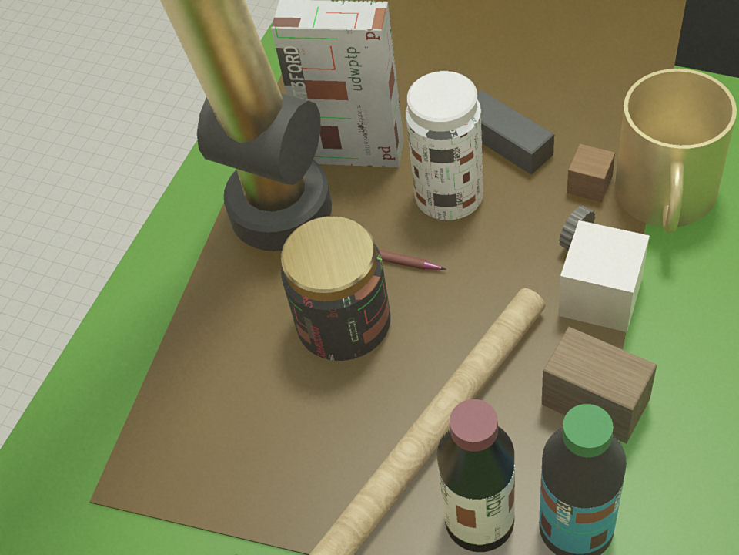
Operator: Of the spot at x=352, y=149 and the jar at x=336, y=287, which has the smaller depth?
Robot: the jar at x=336, y=287
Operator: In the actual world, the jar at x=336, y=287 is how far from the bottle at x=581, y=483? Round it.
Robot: around 24 centimeters
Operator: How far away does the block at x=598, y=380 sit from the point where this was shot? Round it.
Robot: around 81 centimeters
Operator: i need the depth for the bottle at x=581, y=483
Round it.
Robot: around 70 centimeters
